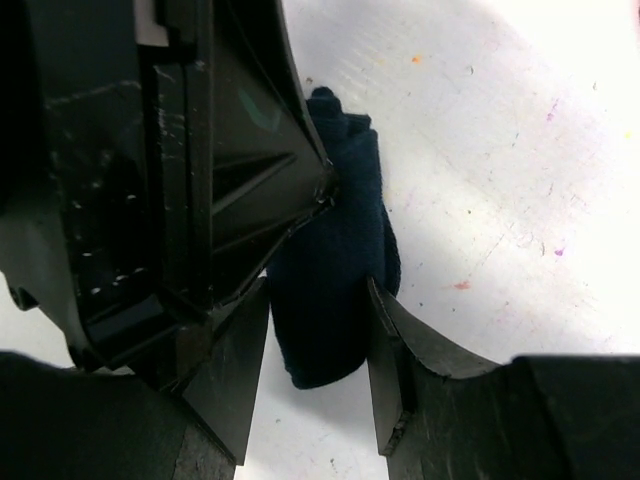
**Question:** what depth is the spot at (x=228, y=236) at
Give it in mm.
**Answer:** approx. 92 mm

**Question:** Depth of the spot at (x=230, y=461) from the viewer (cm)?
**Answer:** approx. 9.7 cm

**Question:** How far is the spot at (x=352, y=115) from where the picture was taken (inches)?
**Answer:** approx. 5.6 in

